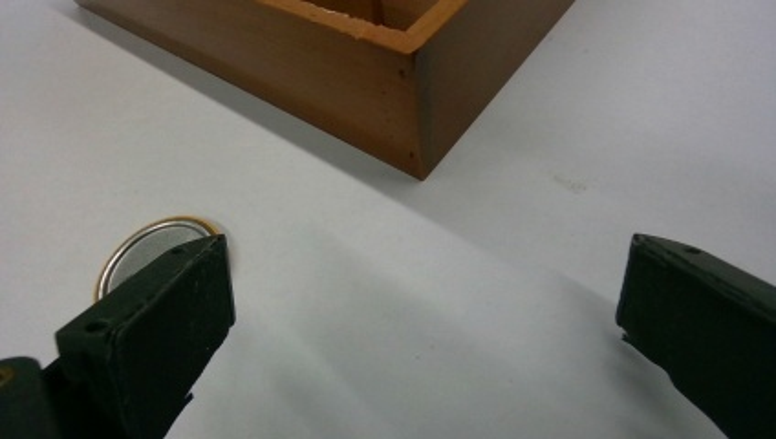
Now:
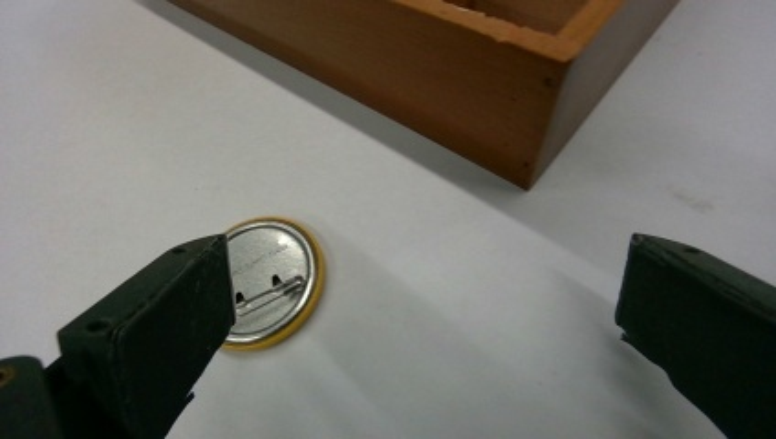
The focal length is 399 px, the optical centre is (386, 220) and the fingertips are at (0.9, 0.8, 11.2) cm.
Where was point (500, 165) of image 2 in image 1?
[394, 157]
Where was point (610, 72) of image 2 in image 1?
[492, 67]
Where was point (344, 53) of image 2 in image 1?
[250, 59]
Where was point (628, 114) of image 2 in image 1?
[520, 107]
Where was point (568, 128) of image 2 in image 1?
[455, 120]
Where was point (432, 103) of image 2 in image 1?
[326, 101]
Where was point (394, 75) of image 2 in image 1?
[292, 77]
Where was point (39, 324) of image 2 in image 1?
out of view
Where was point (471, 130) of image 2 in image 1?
[363, 125]
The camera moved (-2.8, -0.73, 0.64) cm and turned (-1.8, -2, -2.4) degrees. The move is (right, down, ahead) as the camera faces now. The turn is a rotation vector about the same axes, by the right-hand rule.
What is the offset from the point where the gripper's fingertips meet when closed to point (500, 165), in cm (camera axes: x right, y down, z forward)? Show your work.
In image 1: (394, 157)
Lens distortion: small
Corrected for the turn = (394, 157) rotated by (1.8, 2, 2.4) degrees = (411, 145)
Parallax in x = 411 - 500 = -89 px
Pixels from centre = 411 - 386 = 25 px
Depth = (focal length · move right - pixels from centre · move ahead) / parallax = (399 · (-2.8) - 25 · 0.64) / (-89) = (-1117.2 - 16) / (-89) = -1133.2 / (-89) = 12.7 cm
Right of the camera = (x - centre x) · depth / focal length = (500 - 386) · 12.7 / 399 = 3.6 cm
Down from the camera = (y - centre y) · depth / focal length = (165 - 220) · 12.7 / 399 = -1.8 cm
Offset = (right, down, depth) - fingertips = (3.6, -1.8, 12.7) - (0.9, 0.8, 11.2) = (2.7, -2.6, 1.5) cm
Between the fingers? no
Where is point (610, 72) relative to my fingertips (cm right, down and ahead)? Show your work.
In image 1: (492, 67)
Lens distortion: small
Corrected for the turn = (492, 67) rotated by (1.8, 2, 2.4) degrees = (515, 56)
Parallax in x = 515 - 610 = -95 px
Pixels from centre = 515 - 386 = 129 px
Depth = (focal length · move right - pixels from centre · move ahead) / parallax = (399 · (-2.8) - 129 · 0.64) / (-95) = (-1117.2 - 82.56) / (-95) = -1199.76 / (-95) = 12.6 cm
Right of the camera = (x - centre x) · depth / focal length = (610 - 386) · 12.6 / 399 = 7.1 cm
Down from the camera = (y - centre y) · depth / focal length = (72 - 220) · 12.6 / 399 = -4.7 cm
Offset = (right, down, depth) - fingertips = (7.1, -4.7, 12.6) - (0.9, 0.8, 11.2) = (6.2, -5.5, 1.4) cm
Between the fingers? no
